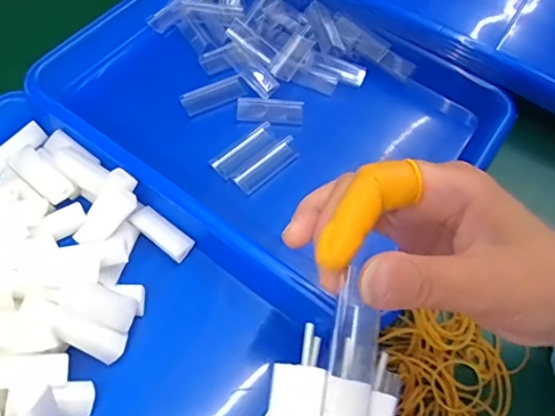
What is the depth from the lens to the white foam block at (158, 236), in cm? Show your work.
Opposite edges: (134, 211), (188, 254)
Real size parallel to the image plane ≈ 4.8 cm
Size in pixels = √((188 − 134)² + (254 − 211)²) = 69 px
Focal length ≈ 510 px
Distance = focal length × real size ÷ size in pixels = 510 × 4.8 ÷ 69 = 35.5 cm
